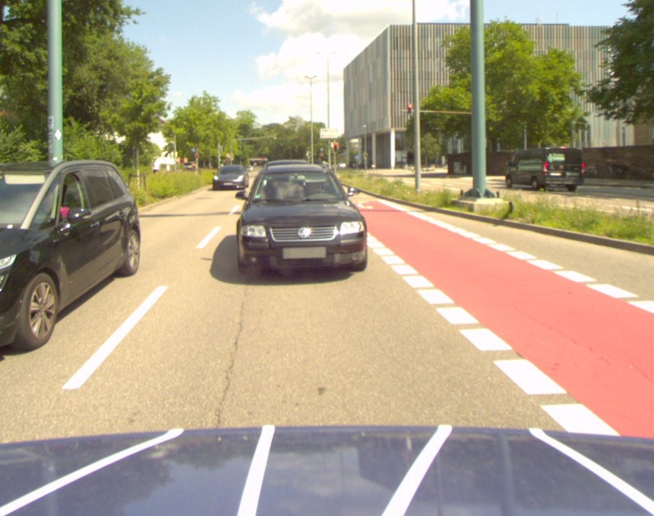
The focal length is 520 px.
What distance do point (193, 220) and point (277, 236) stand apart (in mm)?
8940

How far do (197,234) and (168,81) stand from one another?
31018 mm

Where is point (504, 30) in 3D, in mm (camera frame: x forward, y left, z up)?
(51387, -17528, 22825)

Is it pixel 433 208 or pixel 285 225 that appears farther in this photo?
pixel 433 208

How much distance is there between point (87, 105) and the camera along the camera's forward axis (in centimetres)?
3163

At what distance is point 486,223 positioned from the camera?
11.9 meters

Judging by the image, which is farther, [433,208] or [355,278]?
[433,208]

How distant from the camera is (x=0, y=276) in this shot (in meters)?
3.93

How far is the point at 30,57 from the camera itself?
19.8 m

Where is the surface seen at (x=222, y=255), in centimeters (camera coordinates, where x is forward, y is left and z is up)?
(933, 194, 6)

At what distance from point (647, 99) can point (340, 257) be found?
3216 cm

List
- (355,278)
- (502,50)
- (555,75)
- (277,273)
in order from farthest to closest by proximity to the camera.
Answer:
1. (502,50)
2. (555,75)
3. (355,278)
4. (277,273)

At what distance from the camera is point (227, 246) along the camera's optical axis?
33.5 feet

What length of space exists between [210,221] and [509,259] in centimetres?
845

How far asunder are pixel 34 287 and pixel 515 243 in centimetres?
815

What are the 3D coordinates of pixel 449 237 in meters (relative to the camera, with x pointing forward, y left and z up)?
(10.72, -2.32, 0.45)

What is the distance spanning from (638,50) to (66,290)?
33.5 m

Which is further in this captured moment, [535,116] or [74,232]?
[535,116]

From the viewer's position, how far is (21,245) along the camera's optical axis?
4245 mm

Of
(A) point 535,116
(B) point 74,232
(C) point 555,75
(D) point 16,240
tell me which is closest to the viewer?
(D) point 16,240

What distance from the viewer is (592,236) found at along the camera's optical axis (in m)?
9.68

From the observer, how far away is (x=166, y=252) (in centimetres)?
971

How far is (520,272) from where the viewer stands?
7674 millimetres
